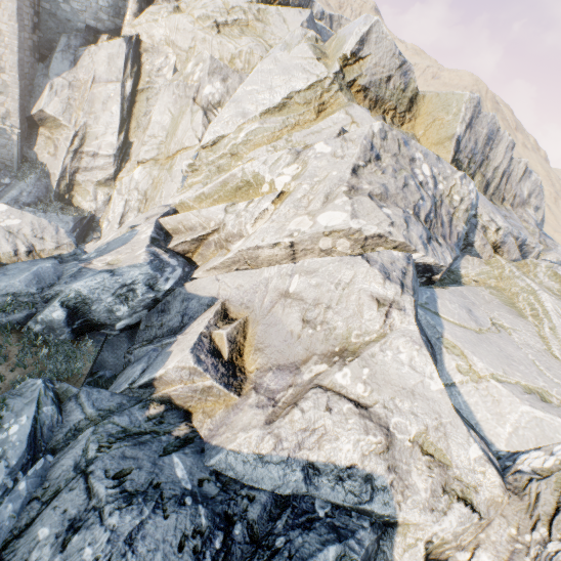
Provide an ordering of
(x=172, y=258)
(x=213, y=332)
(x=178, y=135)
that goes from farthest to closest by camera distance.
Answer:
(x=178, y=135) → (x=172, y=258) → (x=213, y=332)

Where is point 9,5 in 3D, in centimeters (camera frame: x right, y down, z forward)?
(-1763, -1792, 2172)

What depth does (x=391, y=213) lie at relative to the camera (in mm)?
9003

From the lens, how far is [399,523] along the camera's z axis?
13.9 ft

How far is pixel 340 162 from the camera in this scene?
9740mm

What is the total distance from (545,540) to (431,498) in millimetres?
1195

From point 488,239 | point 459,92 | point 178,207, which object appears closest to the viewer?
point 178,207

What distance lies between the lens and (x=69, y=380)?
7.66 meters

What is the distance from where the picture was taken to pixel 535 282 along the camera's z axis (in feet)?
40.2

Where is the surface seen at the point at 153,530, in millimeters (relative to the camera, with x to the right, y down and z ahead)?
(-1530, 3015, 3976)

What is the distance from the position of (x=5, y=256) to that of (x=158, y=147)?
39.4 feet

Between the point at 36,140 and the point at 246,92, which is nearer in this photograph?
the point at 246,92

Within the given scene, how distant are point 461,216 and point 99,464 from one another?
46.2 ft

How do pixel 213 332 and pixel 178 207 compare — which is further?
pixel 178 207

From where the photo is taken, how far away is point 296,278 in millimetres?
7650

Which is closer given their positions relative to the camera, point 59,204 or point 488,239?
point 488,239

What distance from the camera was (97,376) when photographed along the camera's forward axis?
8121 millimetres

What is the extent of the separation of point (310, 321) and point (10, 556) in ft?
18.2

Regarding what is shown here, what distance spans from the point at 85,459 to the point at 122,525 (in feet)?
5.74

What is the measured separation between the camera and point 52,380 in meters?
7.34

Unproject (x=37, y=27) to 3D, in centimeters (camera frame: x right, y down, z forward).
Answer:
(-1785, -1863, 2445)

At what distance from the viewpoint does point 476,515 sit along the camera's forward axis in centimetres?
416

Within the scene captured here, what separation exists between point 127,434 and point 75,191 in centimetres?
2450
